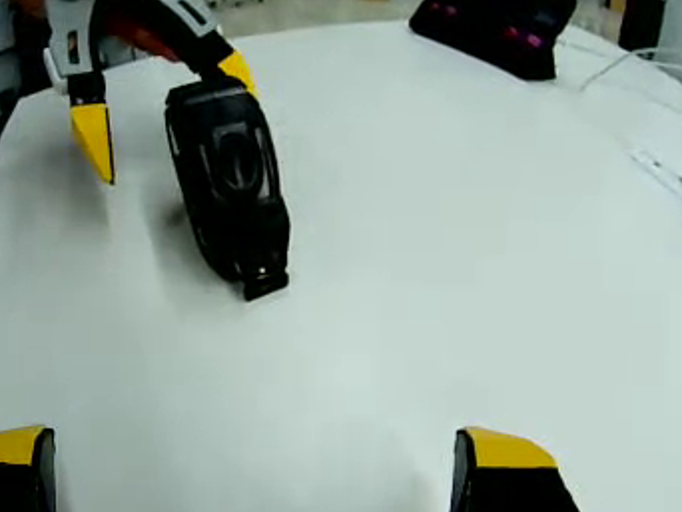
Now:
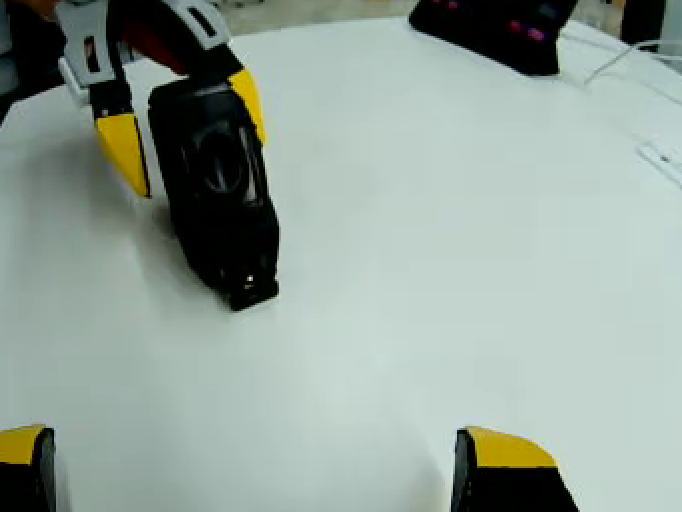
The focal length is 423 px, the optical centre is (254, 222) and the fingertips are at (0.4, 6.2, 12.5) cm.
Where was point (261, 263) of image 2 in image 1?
[273, 257]
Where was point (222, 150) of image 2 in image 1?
[240, 149]
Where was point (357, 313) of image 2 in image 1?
[361, 308]
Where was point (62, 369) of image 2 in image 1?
[77, 361]
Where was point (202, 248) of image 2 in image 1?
[218, 242]
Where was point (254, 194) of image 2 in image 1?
[267, 191]
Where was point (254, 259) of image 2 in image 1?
[266, 254]
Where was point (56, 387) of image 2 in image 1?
[71, 379]
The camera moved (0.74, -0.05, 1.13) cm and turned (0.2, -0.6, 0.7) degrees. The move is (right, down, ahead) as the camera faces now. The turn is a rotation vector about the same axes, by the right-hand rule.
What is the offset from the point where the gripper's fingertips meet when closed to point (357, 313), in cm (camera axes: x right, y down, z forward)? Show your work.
Same point in image 1: (361, 308)
Lens distortion: small
Without the rotation = (361, 308) rotated by (-0.2, 0.6, -0.7) degrees = (367, 308)
Parallax in x = 367 − 357 = 10 px
Pixels from centre = 367 − 254 = 113 px
Depth = (focal length × move right − pixels from centre × move ahead) ÷ parallax = (423 × 0.74 − 113 × 1.13) ÷ 10 = (313.02 − 127.69) ÷ 10 = 185.33 ÷ 10 = 18.5 cm
Right of the camera ≈ 4.7 cm
Down from the camera ≈ 4.1 cm
Offset = (right, down, depth) − fingertips = (4.7, 4.1, 18.5) − (0.4, 6.2, 12.5) = (4.3, -2.1, 6.0) cm
Between the fingers? no
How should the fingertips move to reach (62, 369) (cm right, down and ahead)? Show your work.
Same point in image 1: (77, 361)
Lens distortion: too large to triangulate
Estimated depth ≈ 17.8 cm
Right of the camera ≈ -9.1 cm
Down from the camera ≈ 7.0 cm
Offset = (right, down, depth) − fingertips = (-9.1, 7.0, 17.8) − (0.4, 6.2, 12.5) = (-9.5, 0.8, 5.3) cm
Between the fingers? no
